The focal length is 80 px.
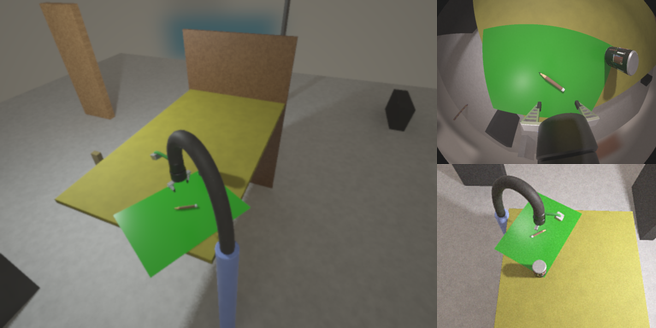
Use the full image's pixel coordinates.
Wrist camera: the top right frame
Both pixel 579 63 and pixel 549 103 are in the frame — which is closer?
pixel 579 63

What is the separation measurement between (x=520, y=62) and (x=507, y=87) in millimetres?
110

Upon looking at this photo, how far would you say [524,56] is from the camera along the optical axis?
0.222 m

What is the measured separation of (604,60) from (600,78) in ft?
0.231

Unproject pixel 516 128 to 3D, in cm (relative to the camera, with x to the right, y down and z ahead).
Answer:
(-62.8, 96.2, 134.5)

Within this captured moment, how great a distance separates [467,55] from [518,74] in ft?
5.890

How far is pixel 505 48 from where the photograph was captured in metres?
0.208

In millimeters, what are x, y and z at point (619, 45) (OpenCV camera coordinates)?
(287, -146, 192)

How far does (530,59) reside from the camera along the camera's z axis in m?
0.226

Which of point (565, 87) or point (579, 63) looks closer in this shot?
point (579, 63)

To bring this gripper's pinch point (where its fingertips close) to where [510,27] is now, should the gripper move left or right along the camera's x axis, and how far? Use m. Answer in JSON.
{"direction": "left", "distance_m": 0.129}

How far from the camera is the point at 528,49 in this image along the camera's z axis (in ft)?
0.700

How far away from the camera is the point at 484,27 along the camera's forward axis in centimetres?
16.8

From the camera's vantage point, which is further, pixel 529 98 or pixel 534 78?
pixel 529 98

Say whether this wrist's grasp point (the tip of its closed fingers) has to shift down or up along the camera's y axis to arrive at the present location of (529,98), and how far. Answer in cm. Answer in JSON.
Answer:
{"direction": "down", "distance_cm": 2.4}

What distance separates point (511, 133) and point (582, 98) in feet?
4.881

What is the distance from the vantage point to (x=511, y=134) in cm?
115.4

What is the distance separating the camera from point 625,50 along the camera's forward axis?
12.6 cm

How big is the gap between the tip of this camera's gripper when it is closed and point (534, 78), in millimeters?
135

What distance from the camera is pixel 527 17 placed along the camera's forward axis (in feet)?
0.561

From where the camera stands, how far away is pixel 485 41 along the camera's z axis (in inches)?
7.51

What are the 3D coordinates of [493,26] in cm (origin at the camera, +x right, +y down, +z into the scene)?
(-17.5, -18.2, 17.2)

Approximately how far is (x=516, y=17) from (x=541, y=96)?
279mm

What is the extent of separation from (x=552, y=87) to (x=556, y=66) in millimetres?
75

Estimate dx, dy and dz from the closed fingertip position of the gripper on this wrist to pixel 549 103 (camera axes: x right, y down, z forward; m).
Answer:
(-0.010, 0.042, 0.154)
